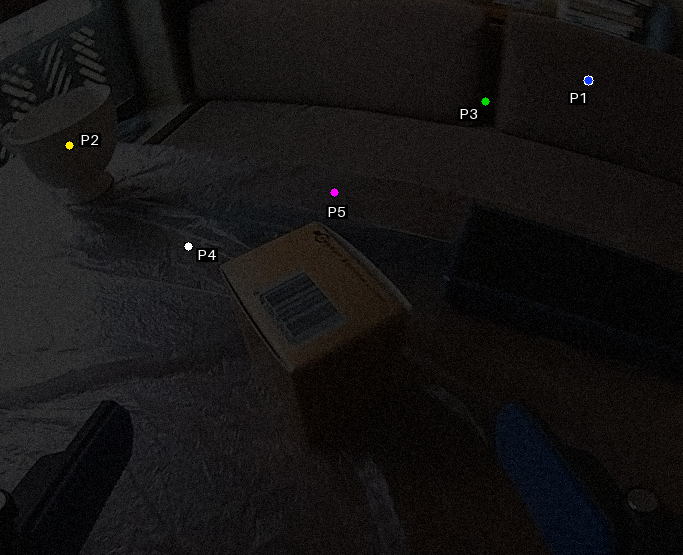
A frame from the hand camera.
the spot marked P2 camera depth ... 0.253 m
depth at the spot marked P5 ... 0.287 m
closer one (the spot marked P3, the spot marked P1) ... The spot marked P1
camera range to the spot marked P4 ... 0.258 m
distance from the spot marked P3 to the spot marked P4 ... 1.157 m
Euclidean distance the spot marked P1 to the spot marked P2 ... 1.181 m
